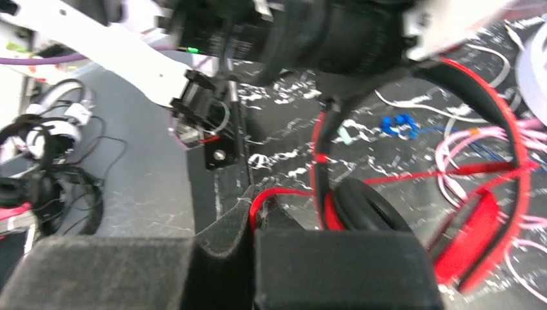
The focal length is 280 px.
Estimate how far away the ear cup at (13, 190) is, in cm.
59.0
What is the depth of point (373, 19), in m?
0.14
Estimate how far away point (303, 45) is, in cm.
13.6
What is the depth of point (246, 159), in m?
0.51
